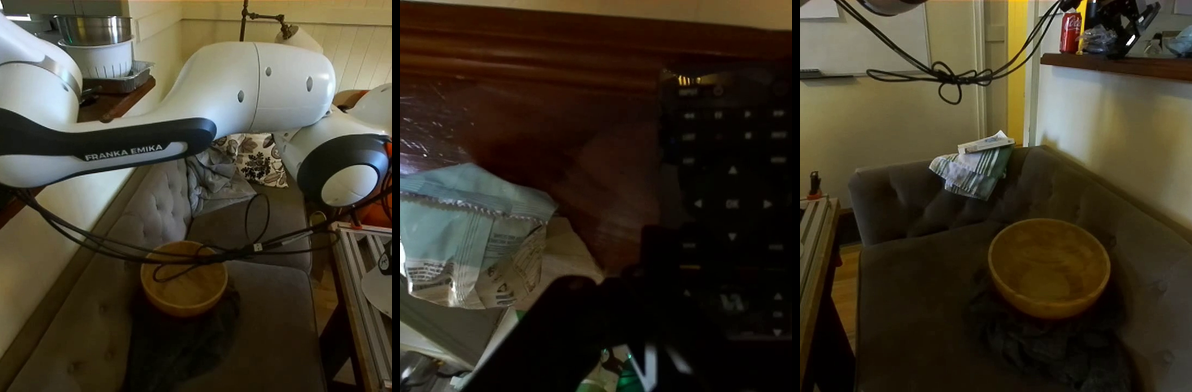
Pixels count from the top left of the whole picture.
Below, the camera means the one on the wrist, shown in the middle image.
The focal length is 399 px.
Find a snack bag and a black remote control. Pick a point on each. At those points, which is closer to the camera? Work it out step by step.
Snack bag: pixel (468, 239), depth ≈ 20.4 cm
Black remote control: pixel (732, 136), depth ≈ 15.6 cm
Compare the depths: 15.6 < 20.4
Closer: black remote control
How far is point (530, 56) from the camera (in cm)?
17.6
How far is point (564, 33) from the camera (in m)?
0.17
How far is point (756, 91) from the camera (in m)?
0.15
